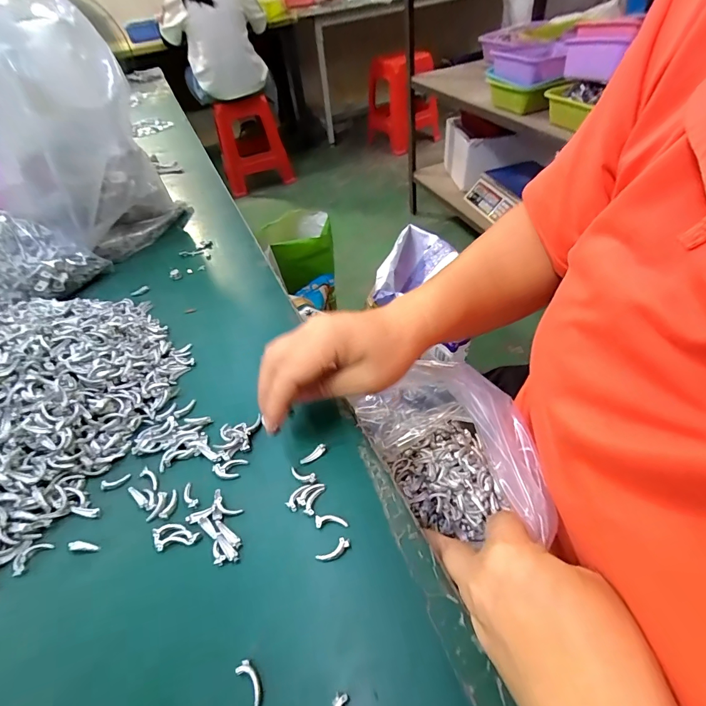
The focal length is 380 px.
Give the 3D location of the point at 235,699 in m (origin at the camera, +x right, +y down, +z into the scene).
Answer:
(-0.059, 0.173, 0.191)

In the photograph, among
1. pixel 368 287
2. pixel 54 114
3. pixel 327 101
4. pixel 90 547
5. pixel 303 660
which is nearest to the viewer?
pixel 303 660

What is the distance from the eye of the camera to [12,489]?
26.6 centimetres

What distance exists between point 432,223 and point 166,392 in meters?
1.635

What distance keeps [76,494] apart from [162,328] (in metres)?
0.174

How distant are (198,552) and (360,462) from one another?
118mm

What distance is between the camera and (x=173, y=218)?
21.90 inches

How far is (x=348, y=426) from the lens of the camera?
0.292 metres

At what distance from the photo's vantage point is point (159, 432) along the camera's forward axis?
1.002 feet

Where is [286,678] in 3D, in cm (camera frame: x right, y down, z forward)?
(-3.3, 16.5, 19.4)

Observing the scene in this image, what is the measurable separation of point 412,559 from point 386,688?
59 millimetres

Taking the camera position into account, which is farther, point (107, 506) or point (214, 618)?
point (107, 506)

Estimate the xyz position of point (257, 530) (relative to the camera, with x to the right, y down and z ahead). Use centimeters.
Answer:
(-6.2, 11.4, 24.7)

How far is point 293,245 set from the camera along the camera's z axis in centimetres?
70.4

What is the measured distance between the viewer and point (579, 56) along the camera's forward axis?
880 mm

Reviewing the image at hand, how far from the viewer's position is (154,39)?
1716mm

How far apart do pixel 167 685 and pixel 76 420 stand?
19.6cm

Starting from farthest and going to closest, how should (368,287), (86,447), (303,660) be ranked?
(368,287), (86,447), (303,660)

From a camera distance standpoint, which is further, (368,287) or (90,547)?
(368,287)

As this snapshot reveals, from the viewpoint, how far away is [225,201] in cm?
59.6

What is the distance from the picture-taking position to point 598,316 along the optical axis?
193mm

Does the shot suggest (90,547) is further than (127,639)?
Yes

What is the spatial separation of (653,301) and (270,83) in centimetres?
210.8
